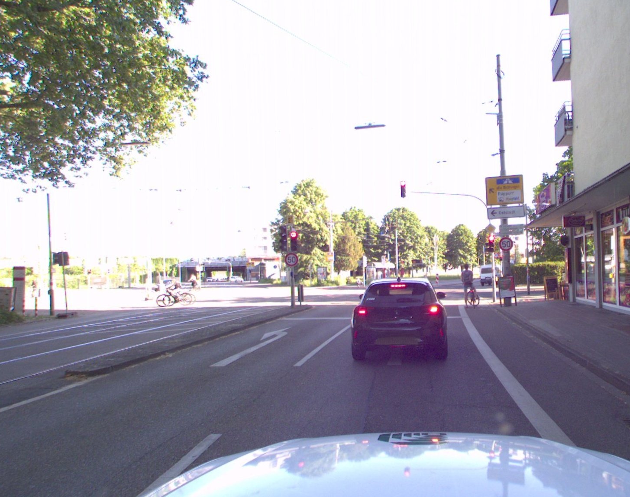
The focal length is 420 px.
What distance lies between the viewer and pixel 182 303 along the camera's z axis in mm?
25560

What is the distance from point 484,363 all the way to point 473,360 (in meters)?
0.38

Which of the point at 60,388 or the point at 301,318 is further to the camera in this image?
the point at 301,318

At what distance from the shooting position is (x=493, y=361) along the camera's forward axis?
651 cm

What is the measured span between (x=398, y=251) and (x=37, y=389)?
70578 millimetres

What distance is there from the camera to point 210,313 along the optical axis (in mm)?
18781

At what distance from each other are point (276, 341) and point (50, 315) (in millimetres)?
16403

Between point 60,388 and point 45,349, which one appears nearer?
point 60,388

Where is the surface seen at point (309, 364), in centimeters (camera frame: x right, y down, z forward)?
(-2, 193, 714)

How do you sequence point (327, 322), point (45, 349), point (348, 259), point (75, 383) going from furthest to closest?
point (348, 259) > point (327, 322) > point (45, 349) > point (75, 383)

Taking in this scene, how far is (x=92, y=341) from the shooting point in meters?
11.5

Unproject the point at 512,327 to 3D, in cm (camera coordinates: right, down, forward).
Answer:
(524, 205, 1018)

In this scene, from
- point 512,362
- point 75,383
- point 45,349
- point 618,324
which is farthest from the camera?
point 45,349

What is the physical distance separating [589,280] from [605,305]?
5.82 ft

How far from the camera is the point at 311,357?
25.4 feet

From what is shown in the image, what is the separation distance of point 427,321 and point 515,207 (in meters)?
11.7

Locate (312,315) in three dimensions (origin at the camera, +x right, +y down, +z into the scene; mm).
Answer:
(45, 2423, 15453)

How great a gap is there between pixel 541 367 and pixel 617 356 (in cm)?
122

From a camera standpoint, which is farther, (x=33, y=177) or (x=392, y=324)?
(x=33, y=177)

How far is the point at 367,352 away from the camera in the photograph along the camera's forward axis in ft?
24.2

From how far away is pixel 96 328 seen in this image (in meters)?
14.7

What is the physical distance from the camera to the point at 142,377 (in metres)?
7.00

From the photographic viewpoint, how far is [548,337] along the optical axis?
25.9ft
